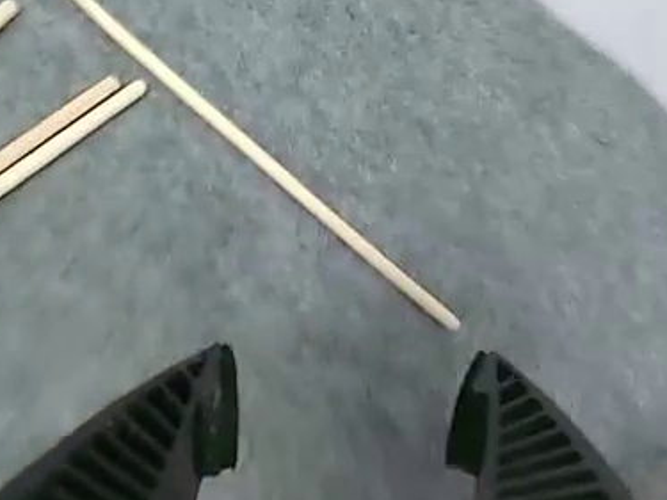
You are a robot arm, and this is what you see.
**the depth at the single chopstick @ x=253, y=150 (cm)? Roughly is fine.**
Around 32cm.

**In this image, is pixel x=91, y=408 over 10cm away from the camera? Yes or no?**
yes

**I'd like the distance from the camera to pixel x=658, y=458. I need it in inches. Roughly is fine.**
Pixel x=658, y=458 sits about 15in away.

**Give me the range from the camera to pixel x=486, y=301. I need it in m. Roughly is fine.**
About 0.35m.

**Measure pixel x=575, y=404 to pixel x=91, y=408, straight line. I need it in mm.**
About 204mm apart.

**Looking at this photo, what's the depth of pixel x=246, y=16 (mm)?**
334mm from the camera.

